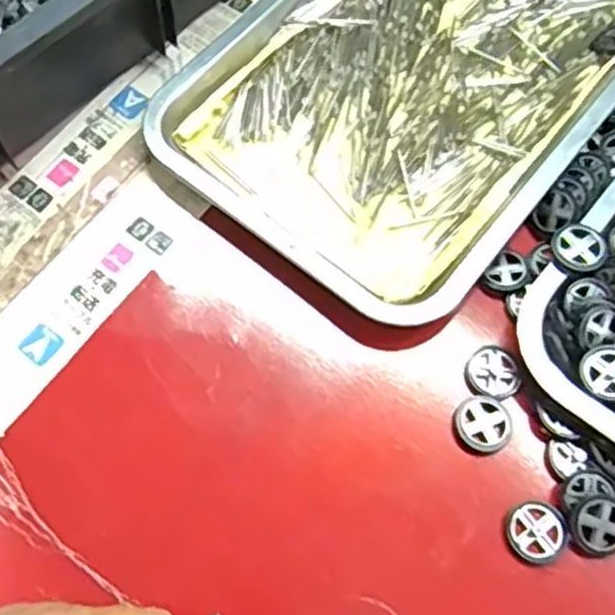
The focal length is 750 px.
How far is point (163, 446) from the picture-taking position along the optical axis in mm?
374

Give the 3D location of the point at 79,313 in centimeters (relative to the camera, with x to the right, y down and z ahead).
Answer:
(-12.4, 0.3, 40.4)

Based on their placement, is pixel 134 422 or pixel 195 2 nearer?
pixel 134 422

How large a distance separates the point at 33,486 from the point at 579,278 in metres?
0.294

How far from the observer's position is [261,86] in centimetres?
45.9

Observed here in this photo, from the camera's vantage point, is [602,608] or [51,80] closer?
[602,608]

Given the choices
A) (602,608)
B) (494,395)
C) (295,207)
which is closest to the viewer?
(602,608)

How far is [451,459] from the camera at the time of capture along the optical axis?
1.248ft

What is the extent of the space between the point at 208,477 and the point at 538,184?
0.774 feet

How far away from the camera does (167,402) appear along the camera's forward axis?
0.382m

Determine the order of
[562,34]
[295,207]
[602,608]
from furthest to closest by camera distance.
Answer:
[562,34]
[295,207]
[602,608]

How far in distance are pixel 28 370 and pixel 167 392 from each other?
7.6 centimetres

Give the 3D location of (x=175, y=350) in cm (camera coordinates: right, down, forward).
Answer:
(-6.9, 2.2, 39.3)

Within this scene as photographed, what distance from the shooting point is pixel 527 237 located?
426mm

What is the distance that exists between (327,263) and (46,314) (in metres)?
0.155

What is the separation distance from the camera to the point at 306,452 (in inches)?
14.87

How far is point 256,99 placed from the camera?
1.496 feet

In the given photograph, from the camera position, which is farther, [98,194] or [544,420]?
[98,194]

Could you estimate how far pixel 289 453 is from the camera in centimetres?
37.7

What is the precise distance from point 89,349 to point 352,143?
194 mm

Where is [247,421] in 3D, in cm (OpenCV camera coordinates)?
(-3.0, 5.7, 38.1)

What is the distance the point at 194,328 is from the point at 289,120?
14.5cm

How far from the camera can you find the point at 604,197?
1.374ft
